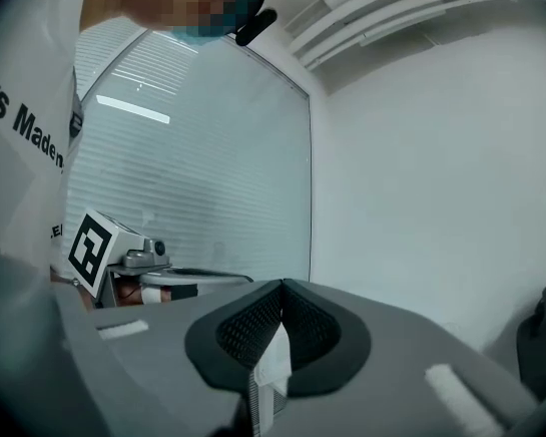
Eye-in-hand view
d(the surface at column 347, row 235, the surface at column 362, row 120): 36 inches
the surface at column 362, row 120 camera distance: 37 inches
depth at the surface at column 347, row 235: 38 inches
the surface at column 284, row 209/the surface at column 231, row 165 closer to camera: the surface at column 231, row 165
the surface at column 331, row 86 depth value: 47 inches
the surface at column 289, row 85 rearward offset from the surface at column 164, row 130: 16 inches
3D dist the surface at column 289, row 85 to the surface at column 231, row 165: 32 inches
